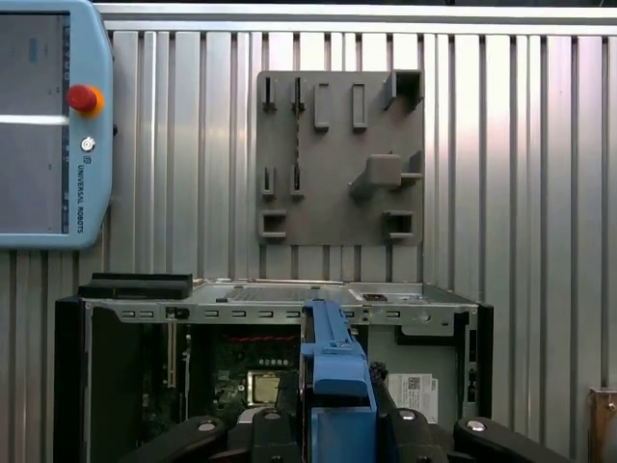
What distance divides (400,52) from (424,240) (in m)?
0.241

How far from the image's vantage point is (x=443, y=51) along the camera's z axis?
1.588 ft

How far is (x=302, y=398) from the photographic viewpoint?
0.443ft

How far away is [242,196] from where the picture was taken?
18.82 inches

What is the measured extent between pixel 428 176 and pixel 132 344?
16.08 inches

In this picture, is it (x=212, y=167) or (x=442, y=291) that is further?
(x=212, y=167)

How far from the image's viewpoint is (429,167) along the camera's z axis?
1.585 ft

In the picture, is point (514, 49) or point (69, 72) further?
point (514, 49)

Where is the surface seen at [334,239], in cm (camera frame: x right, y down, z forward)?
(3.3, 0.3, 47.6)

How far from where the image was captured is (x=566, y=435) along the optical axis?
481 millimetres

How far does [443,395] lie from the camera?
0.325 metres

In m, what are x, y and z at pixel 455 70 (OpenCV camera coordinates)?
(0.190, -0.212, 0.485)

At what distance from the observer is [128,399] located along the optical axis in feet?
1.367

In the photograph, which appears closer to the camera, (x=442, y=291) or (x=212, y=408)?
(x=442, y=291)

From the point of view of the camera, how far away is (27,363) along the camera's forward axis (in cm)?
48.1

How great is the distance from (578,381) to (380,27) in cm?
51.7

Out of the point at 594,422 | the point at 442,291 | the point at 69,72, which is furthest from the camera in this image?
the point at 594,422

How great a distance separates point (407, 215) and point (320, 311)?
24.3 centimetres

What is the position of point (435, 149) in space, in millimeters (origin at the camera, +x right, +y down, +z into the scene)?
(162, -110, 483)

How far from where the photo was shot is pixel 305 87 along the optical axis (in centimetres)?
46.7

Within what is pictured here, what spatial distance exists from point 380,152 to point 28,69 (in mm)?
429

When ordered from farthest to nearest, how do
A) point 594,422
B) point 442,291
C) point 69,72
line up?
point 594,422 > point 69,72 > point 442,291

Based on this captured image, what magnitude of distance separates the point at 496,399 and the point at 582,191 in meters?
0.288
